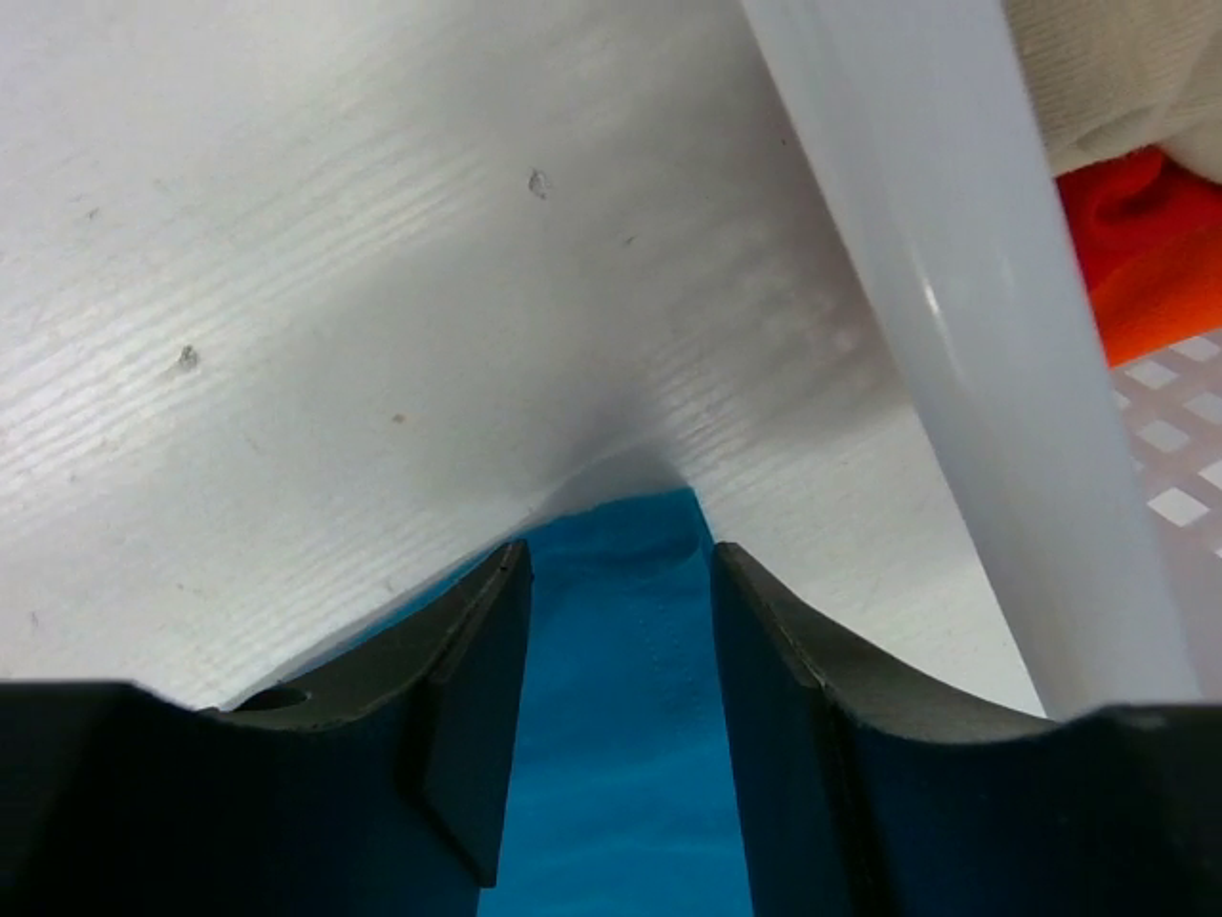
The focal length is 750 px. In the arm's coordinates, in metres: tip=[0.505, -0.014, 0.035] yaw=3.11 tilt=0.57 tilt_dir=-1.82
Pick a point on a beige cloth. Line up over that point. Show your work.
Beige cloth: pixel (1121, 71)
Going straight down, the gripper lands at: (607, 520)
Error right in the picture ≈ 0.045 m
Error up in the picture ≈ 0.078 m
Picture right, in the arm's axes = (cos(yaw), sin(yaw)) = (cos(3.11), sin(3.11)) = (-1.000, 0.032)
Picture up, in the arm's axes = (-sin(yaw), cos(yaw)) = (-0.032, -1.000)
Move = error right * picture right + error up * picture up = 0.045 * (-1.000, 0.032) + 0.078 * (-0.032, -1.000) = (-0.047, -0.077) m
Target = tip + move = (0.505, -0.014) + (-0.047, -0.077) = (0.458, -0.091) m
Length of the move = sqrt((-0.047)^2 + (-0.077)^2) = 0.090 m
Lined up before the move (within 0.02 m)? 0.090 >= 0.02, so no
